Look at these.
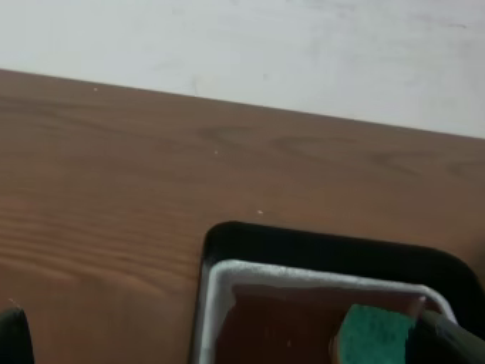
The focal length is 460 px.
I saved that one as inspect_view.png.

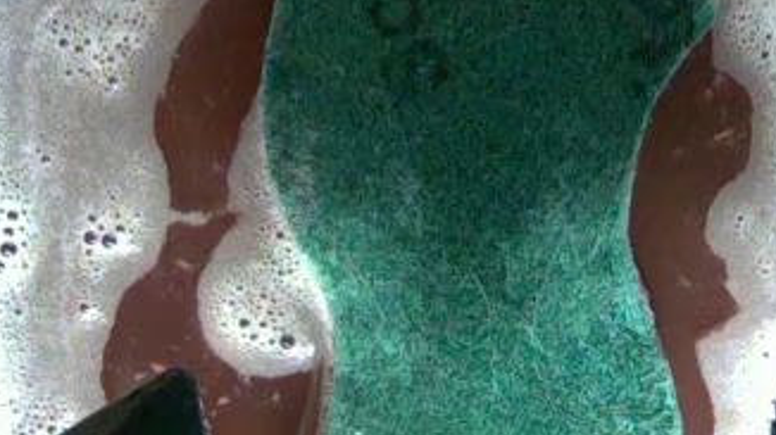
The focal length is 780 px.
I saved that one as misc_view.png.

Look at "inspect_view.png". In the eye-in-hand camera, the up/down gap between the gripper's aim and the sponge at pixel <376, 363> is 14.6 centimetres down.
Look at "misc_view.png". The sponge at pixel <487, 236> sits 3.4 centimetres from the gripper's fingertips.
